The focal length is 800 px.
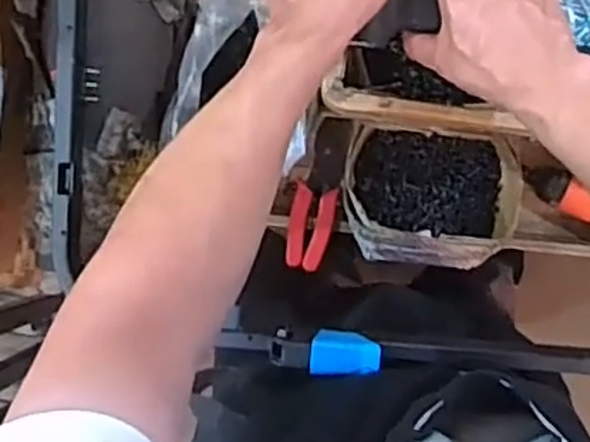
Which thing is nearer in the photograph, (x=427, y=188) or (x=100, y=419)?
(x=100, y=419)

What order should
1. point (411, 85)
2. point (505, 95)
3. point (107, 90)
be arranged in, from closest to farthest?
1. point (505, 95)
2. point (107, 90)
3. point (411, 85)

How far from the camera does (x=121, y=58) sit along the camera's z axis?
66.5 cm

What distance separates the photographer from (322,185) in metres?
0.853

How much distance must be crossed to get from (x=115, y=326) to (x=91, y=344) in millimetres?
16

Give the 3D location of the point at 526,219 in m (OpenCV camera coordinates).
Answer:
(0.263, -0.002, 0.900)

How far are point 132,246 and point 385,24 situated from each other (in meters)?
0.272

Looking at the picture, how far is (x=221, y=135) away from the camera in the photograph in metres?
0.513

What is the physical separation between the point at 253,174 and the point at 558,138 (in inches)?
8.24

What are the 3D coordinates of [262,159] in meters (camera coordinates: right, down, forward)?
(-0.021, -0.040, 0.524)

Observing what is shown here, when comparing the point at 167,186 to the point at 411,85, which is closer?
the point at 167,186

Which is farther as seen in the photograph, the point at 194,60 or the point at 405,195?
the point at 405,195

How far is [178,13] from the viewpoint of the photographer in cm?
69.4

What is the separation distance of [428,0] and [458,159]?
0.262m

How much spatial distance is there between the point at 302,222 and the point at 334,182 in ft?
0.180

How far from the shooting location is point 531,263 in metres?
1.431

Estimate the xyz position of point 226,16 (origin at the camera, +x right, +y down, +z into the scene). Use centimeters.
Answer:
(-5.8, -17.5, 68.0)

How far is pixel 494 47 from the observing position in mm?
560

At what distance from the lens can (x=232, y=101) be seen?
1.720ft

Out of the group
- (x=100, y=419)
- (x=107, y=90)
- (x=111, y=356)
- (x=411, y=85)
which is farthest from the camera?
(x=411, y=85)

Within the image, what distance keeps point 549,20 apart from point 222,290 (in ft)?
0.990

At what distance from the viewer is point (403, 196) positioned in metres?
0.828

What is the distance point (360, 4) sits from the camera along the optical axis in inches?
21.89
